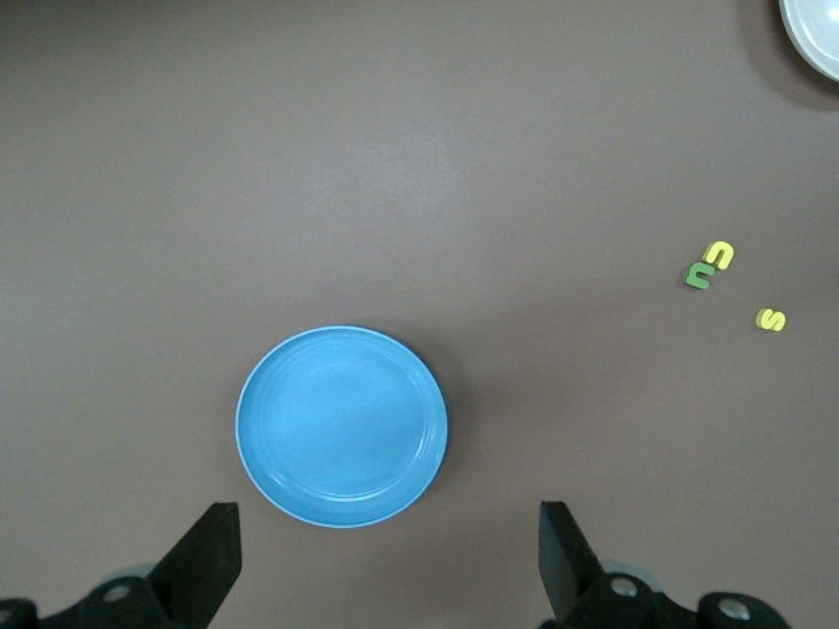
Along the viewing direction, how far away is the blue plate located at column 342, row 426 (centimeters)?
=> 49.2 cm
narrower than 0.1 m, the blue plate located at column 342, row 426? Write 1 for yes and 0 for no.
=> 0
